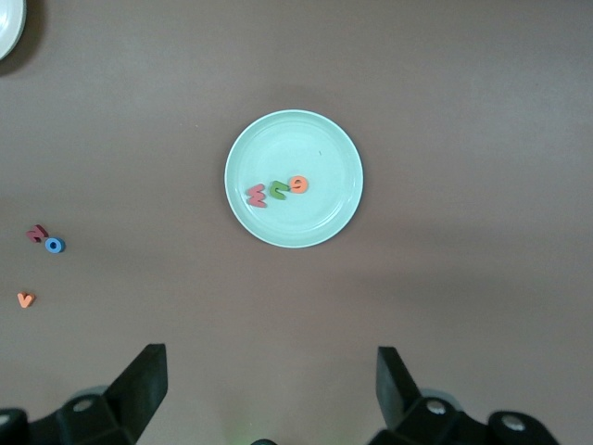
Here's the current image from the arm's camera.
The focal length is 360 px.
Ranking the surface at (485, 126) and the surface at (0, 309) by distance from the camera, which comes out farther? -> The surface at (0, 309).
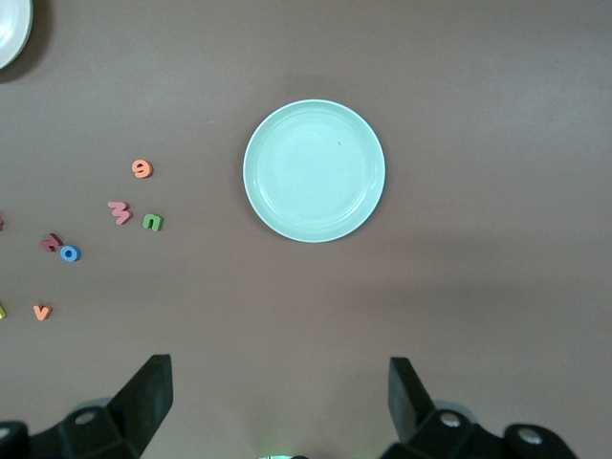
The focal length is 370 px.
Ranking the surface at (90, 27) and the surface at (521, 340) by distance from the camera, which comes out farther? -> The surface at (521, 340).
